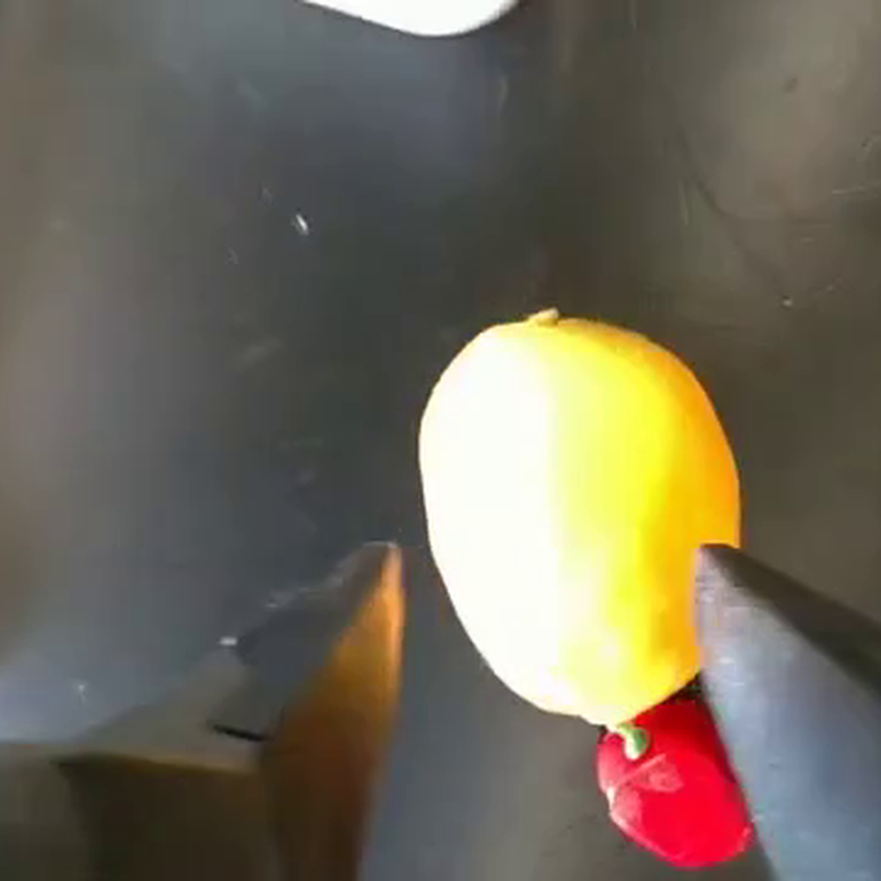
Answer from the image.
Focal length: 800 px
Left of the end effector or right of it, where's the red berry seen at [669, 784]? right
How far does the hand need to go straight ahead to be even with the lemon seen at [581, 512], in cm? 0.9
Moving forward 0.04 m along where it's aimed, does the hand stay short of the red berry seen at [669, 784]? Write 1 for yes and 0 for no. 0
